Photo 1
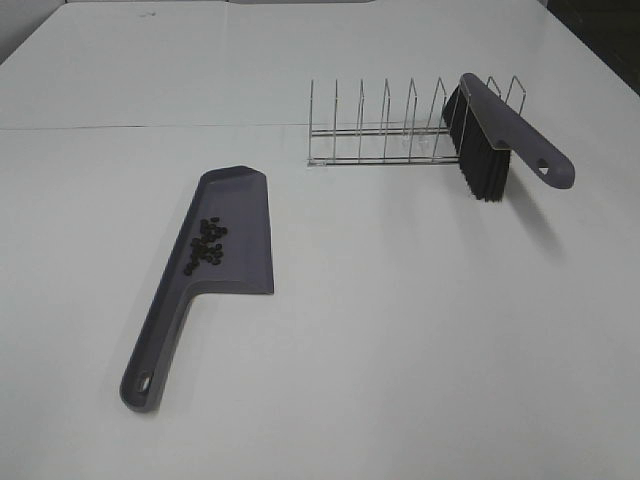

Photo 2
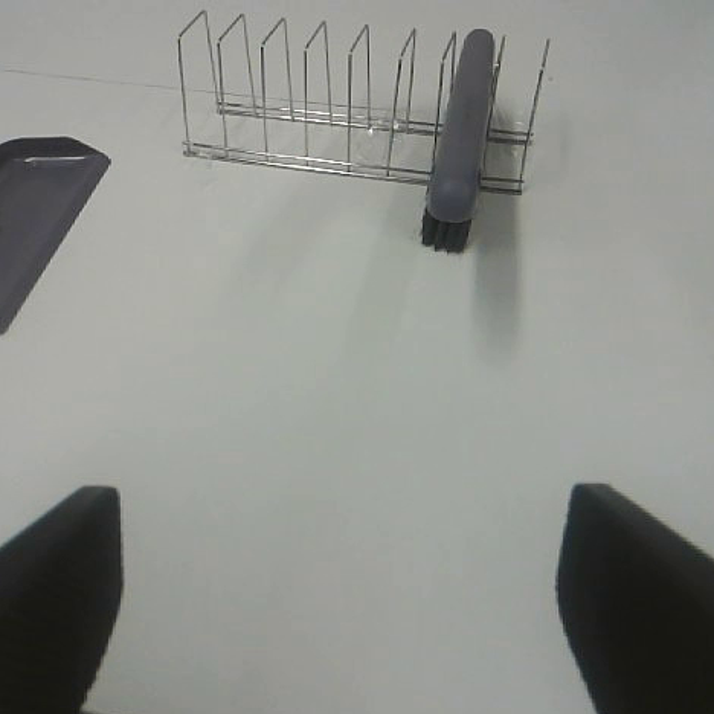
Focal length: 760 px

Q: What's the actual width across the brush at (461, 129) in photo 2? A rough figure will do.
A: 1 inch
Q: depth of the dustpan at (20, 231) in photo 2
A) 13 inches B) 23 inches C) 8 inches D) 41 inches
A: B
